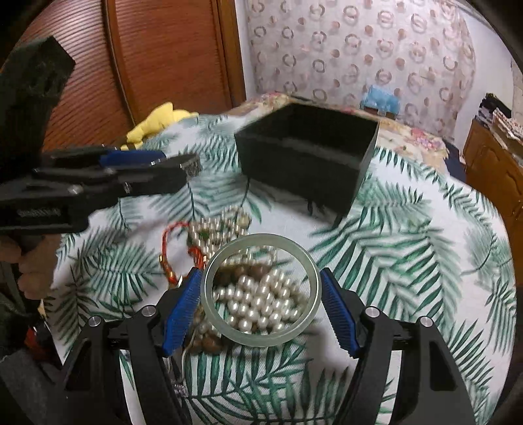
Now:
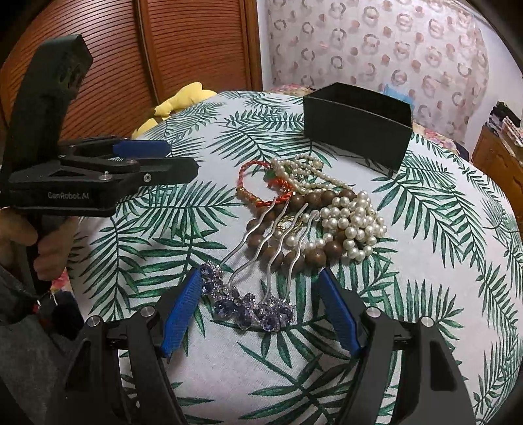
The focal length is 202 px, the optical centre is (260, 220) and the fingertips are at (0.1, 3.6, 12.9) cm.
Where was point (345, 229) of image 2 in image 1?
[244, 316]
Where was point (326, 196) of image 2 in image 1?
[236, 272]
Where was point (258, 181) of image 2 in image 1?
[181, 246]
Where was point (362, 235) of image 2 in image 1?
[266, 323]
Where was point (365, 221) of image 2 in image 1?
[268, 309]
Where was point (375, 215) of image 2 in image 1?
[293, 293]
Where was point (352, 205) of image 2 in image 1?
[255, 290]
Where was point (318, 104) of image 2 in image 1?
[249, 143]
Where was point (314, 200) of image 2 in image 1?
[225, 275]
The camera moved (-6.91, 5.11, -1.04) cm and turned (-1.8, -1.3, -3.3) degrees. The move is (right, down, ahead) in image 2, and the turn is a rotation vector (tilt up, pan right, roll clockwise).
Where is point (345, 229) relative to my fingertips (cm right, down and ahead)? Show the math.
In image 1: (244, 316)
Lens distortion: too large to triangulate
Estimated depth ≈ 13.1 cm
Right of the camera ≈ 5.9 cm
Down from the camera ≈ 0.6 cm
From the fingertips = (right, down, depth) − fingertips = (5.9, 0.6, 13.1) − (0.1, 3.6, 12.9) = (5.8, -3.0, 0.2) cm
If I closed now, would that point be between the fingertips? no
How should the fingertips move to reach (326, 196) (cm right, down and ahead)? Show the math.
In image 1: (236, 272)
Lens distortion: small
With the camera's turn undone = (236, 272) rotated by (1.8, 1.3, 3.3) degrees = (238, 264)
Disparity in x = 238 − 326 = -88 px
Pixels from centre = 238 − 260 = -22 px
Depth = (focal length × move right − pixels from centre × move ahead) ÷ disparity = (202 × (-6.91) − (-22) × (-1.04)) ÷ (-88) = (-1395.82 − 22.88) ÷ (-88) = -1418.7 ÷ (-88) = 16.1 cm
Right of the camera ≈ 5.5 cm
Down from the camera ≈ -2.0 cm
From the fingertips = (right, down, depth) − fingertips = (5.5, -2.0, 16.1) − (0.1, 3.6, 12.9) = (5.4, -5.6, 3.2) cm
If I closed now, would that point be between the fingertips? no
